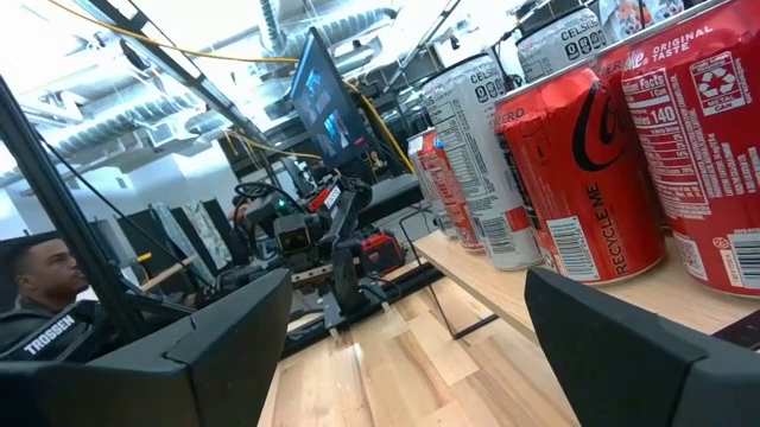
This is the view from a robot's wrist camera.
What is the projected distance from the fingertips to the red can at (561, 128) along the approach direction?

10.2 cm.

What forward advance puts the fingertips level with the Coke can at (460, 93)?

16.5 cm.

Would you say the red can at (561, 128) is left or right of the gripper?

Right.

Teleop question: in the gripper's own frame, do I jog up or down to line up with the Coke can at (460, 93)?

Up.

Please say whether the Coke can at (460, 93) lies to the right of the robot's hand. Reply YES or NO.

YES.

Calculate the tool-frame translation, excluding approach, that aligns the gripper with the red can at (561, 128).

8.3 cm to the right and 2.9 cm up.

